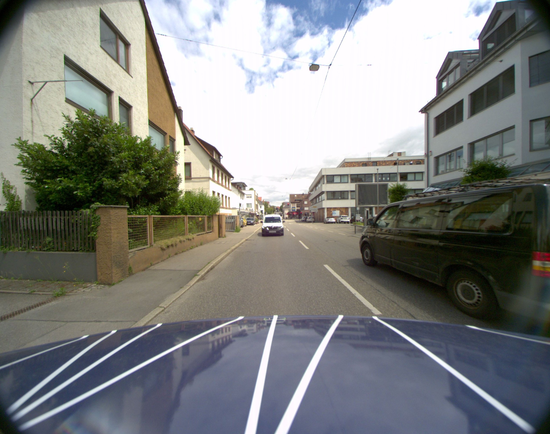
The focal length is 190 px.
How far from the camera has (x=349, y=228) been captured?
23.7 metres

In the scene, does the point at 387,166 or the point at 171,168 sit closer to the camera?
the point at 171,168

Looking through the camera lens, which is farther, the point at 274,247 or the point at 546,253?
the point at 274,247

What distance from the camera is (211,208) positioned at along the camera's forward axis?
36.8 feet

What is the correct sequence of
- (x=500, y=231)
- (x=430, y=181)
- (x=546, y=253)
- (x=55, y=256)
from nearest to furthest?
(x=546, y=253), (x=500, y=231), (x=55, y=256), (x=430, y=181)

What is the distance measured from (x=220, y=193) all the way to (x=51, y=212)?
19095 millimetres

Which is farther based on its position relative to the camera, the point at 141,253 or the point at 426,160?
the point at 426,160

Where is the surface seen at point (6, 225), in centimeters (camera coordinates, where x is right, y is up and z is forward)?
(-615, -15, 440)

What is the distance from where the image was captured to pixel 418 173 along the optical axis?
41754mm

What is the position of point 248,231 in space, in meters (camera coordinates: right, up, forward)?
(-2.89, -1.29, 20.52)

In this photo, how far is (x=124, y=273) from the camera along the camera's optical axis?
4.64 meters

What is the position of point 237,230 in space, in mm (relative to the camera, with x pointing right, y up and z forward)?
(-3800, -1058, 18879)

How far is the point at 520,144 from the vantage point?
391 inches

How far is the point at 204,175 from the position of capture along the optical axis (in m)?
20.1

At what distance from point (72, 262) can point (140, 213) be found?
2.49 meters

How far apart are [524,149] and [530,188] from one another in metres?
12.4

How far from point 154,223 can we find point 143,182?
1422mm

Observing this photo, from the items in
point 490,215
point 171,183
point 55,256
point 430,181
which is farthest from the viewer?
point 430,181

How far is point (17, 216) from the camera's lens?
508 centimetres

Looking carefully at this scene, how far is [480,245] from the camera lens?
2.68 meters

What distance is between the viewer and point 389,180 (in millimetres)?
43797

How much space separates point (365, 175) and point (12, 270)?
47254 mm

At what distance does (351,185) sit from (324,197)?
6112 mm
